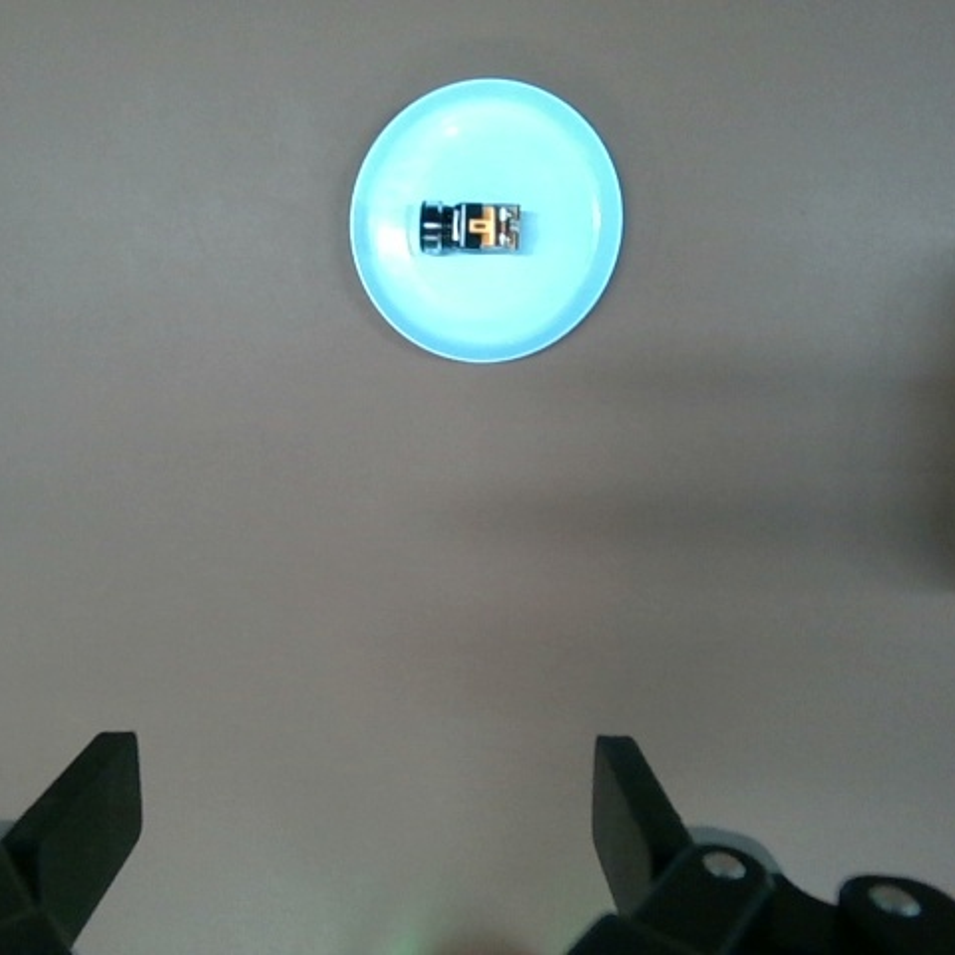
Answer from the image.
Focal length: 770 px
Q1. the blue plate how wide
(Unit: mm) A rough figure will do.
A1. Approximately 187 mm

Q2. Need depth of the orange switch from the camera. (Unit: mm) A rough figure will do.
A2. Approximately 510 mm

